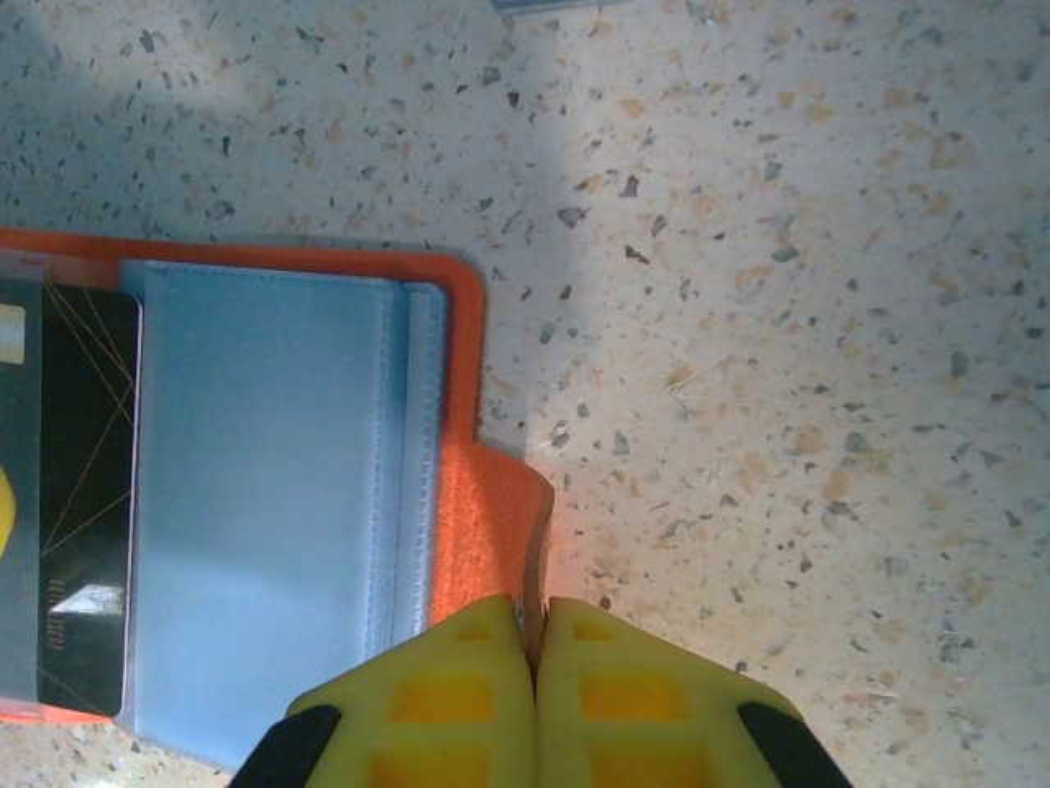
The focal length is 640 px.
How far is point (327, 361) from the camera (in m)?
0.11
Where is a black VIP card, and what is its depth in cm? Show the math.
Location: (89, 327)
Opposite edges: (86, 711), (90, 289)
Size in pixels = sqrt((90 - 86)^2 + (711 - 289)^2) = 422 px
True size ≈ 8.4 cm
Distance from the camera = focal length * true size / size in pixels = 640 * 8.4 / 422 = 12.7 cm
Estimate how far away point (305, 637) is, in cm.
11.3
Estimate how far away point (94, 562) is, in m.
0.12
